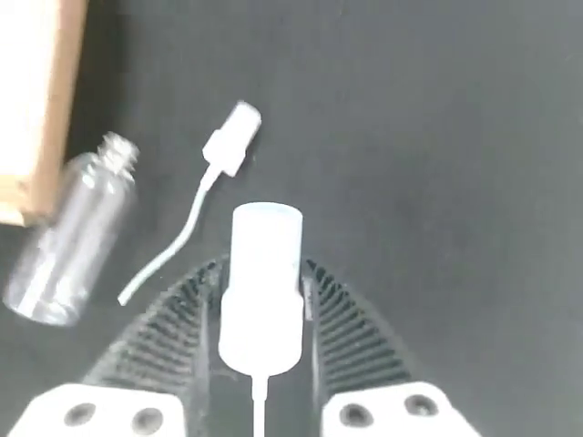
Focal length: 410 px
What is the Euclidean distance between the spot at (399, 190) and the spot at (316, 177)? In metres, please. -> 0.068 m
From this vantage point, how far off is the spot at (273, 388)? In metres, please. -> 0.302 m
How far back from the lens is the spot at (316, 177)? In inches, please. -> 12.2 in
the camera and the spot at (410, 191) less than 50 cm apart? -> Yep
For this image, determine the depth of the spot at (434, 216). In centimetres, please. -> 33.1 cm
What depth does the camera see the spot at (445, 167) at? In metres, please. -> 0.332 m
